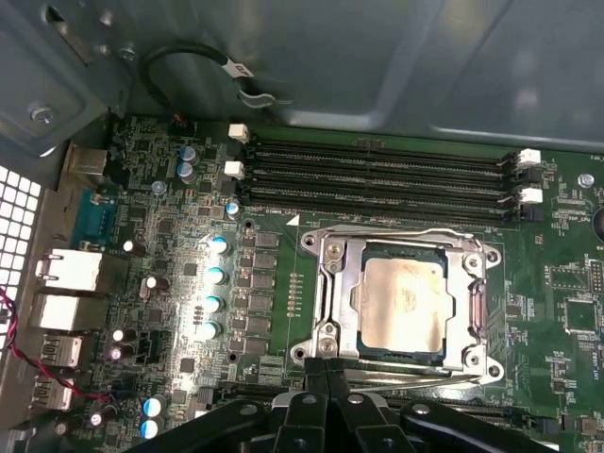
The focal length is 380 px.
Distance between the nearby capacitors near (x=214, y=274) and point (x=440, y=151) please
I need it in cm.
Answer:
Close to 13.4 cm.
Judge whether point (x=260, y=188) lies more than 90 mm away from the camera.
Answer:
yep
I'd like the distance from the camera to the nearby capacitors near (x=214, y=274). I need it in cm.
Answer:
Depth: 18.0 cm.
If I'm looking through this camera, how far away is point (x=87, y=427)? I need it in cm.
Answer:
17.2 cm or so.
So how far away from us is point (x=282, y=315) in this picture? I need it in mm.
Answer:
I'd estimate 184 mm.
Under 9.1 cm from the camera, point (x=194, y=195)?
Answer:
nope
